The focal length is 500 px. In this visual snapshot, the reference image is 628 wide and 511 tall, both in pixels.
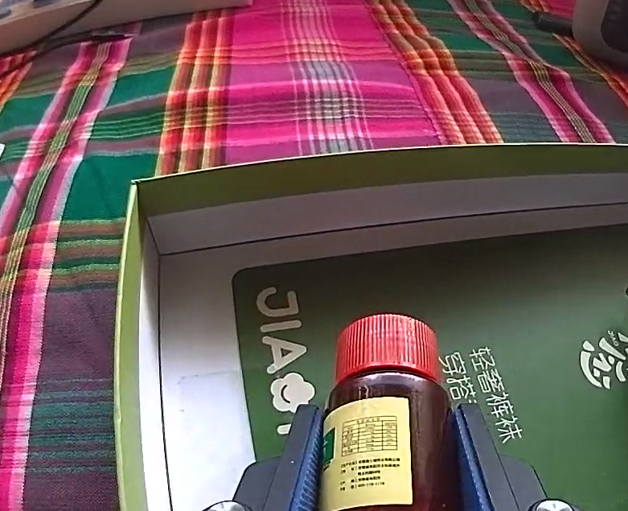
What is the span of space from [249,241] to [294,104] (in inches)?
3.59

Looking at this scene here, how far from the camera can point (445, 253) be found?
0.173 meters

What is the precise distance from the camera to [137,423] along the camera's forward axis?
0.109 meters

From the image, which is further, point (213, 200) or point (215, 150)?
point (215, 150)

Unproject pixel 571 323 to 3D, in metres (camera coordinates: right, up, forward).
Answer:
(0.089, -0.023, 0.154)

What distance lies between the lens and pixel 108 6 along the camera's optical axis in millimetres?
297

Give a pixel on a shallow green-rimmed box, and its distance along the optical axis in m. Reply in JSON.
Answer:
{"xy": [137, 259], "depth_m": 0.137}

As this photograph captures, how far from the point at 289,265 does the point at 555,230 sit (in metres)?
0.107

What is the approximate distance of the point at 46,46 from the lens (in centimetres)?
29.3

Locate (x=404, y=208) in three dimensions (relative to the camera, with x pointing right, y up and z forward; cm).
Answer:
(3.1, 1.7, 17.0)

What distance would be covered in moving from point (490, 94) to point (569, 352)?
161mm

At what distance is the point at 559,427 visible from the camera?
130 mm

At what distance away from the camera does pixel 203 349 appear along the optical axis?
14.7cm

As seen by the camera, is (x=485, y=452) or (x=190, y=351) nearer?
(x=485, y=452)

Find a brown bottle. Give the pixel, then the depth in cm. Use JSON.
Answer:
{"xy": [385, 444], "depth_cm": 9.4}

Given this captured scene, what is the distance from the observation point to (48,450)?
0.413 feet

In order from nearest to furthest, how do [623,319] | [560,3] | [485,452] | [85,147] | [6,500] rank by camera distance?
1. [485,452]
2. [6,500]
3. [623,319]
4. [85,147]
5. [560,3]

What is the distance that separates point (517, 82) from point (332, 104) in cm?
12.0

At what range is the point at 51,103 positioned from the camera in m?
0.243
